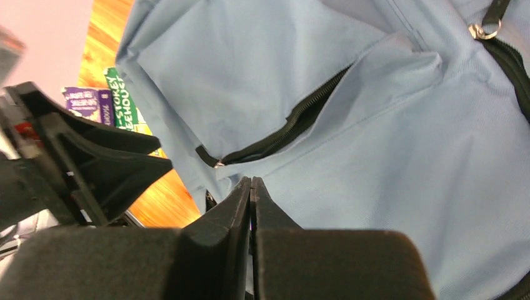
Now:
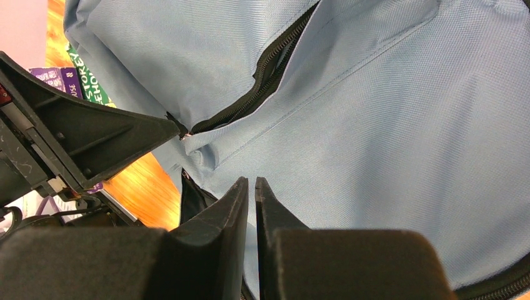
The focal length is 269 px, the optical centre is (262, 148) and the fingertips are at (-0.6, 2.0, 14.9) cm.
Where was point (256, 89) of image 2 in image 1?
[288, 128]
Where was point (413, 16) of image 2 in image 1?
[423, 82]
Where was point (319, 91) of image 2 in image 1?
[341, 133]
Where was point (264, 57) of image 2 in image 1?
[301, 105]
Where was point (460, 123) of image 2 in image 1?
[461, 173]
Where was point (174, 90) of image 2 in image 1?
[210, 123]
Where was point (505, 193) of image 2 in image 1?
[498, 232]
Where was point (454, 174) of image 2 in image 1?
[455, 214]
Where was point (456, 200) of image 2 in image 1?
[457, 235]
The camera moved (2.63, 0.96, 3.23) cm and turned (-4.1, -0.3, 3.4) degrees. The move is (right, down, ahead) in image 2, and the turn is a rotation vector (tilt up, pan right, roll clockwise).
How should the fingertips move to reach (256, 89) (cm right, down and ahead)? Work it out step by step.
Match in image 1: (288, 128)
Lens distortion: small
Without the rotation = (288, 128) rotated by (4.1, 0.3, -3.4) degrees = (288, 107)
Shift in x = 288 - 256 = 32 px
Pixels from centre = 288 - 262 = 26 px
Depth = (focal length * move right - pixels from centre * move ahead) / shift = (269 * 2.63 - 26 * 3.23) / 32 = (707.47 - 83.98) / 32 = 623.49 / 32 = 19.5 cm
Right of the camera = (x - centre x) * depth / focal length = (256 - 262) * 19.5 / 269 = -0.4 cm
Down from the camera = (y - centre y) * depth / focal length = (89 - 148) * 19.5 / 269 = -4.3 cm
From the fingertips = (right, down, depth) - fingertips = (-0.4, -4.3, 19.5) - (-0.6, 2.0, 14.9) = (0.2, -6.3, 4.6) cm
If I closed now, would that point be between the fingertips? no
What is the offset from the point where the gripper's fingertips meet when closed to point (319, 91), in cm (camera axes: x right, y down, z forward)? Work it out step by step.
Match in image 1: (341, 133)
Lens distortion: small
Without the rotation = (341, 133) rotated by (4.1, 0.3, -3.4) degrees = (341, 109)
Shift in x = 341 - 319 = 22 px
Pixels from centre = 341 - 262 = 79 px
Depth = (focal length * move right - pixels from centre * move ahead) / shift = (269 * 2.63 - 79 * 3.23) / 22 = (707.47 - 255.17) / 22 = 452.3 / 22 = 20.6 cm
Right of the camera = (x - centre x) * depth / focal length = (319 - 262) * 20.6 / 269 = 4.4 cm
Down from the camera = (y - centre y) * depth / focal length = (91 - 148) * 20.6 / 269 = -4.4 cm
From the fingertips = (right, down, depth) - fingertips = (4.4, -4.4, 20.6) - (-0.6, 2.0, 14.9) = (5.0, -6.4, 5.7) cm
If I closed now, would that point be between the fingertips? no
